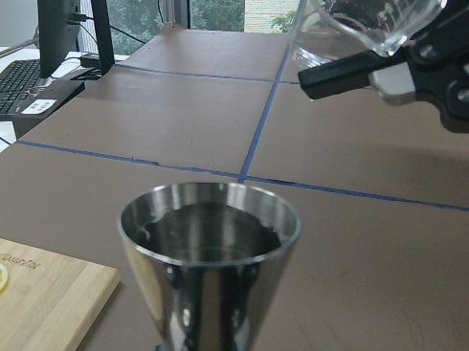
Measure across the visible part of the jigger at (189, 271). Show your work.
Real span ≈ 3.7 cm
Opposite edges: (133, 271), (282, 271)
Span in the image = 282 − 133 = 149 px
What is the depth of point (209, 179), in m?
0.650
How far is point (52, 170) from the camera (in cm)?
68.8
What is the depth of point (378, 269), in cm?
48.1
